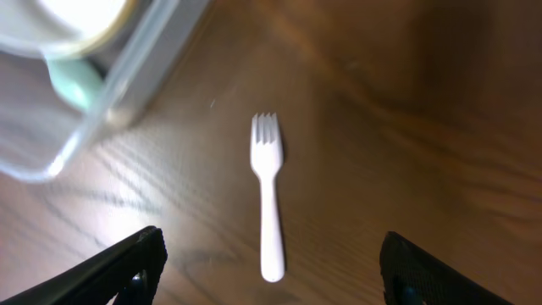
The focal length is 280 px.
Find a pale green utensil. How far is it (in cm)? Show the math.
Location: (76, 79)
Endpoints: (58, 94), (89, 62)
Span in the image = √((89 − 58)² + (94 − 62)²) = 45 px
Physical span ≈ 3.5 cm
Distance = focal length × physical span / span in the image = 280 × 3.5 / 45 = 21.8 cm
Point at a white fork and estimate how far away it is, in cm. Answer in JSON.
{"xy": [266, 145], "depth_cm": 23.5}
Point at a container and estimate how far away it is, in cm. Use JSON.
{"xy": [47, 130], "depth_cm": 23.1}
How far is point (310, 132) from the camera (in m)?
0.244
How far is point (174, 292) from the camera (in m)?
0.267
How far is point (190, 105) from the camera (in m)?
0.234
